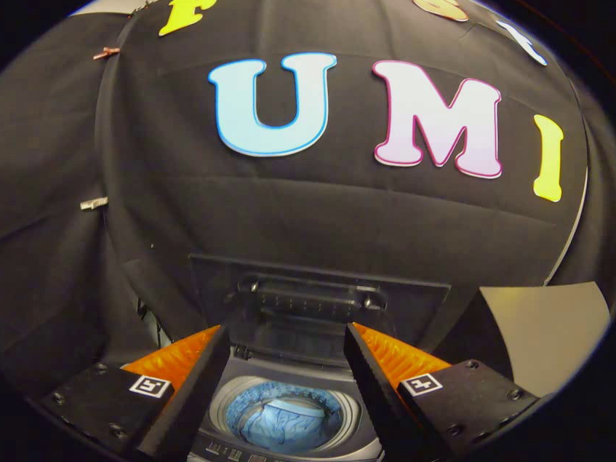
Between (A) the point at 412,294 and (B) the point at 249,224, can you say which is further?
(B) the point at 249,224

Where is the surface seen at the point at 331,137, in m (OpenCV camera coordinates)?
(0.056, -0.243, 0.504)

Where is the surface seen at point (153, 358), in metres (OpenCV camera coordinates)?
(-0.075, 0.072, 0.082)

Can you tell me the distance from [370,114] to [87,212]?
967 millimetres

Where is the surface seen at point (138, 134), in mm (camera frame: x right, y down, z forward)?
(-532, -359, 558)

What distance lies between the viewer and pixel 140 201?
26.23 inches

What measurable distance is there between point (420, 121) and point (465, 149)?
135 millimetres

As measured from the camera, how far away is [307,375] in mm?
338

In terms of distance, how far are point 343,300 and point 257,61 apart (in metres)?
0.617

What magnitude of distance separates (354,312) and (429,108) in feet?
1.694

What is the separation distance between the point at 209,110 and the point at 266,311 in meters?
0.561

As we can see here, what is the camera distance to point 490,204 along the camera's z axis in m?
0.484

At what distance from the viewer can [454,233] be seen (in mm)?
538

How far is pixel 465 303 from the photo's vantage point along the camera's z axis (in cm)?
61.6

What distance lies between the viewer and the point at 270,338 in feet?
1.100

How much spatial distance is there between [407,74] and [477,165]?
0.297 m

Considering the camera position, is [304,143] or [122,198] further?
[122,198]

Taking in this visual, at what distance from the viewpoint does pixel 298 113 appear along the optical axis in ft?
1.596

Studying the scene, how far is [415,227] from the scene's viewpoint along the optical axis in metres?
0.555

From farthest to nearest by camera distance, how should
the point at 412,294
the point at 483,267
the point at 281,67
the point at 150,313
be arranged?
the point at 150,313
the point at 483,267
the point at 281,67
the point at 412,294

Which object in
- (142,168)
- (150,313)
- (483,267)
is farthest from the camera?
(150,313)

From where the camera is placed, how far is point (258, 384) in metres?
0.353

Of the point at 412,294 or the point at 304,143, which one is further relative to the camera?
the point at 304,143
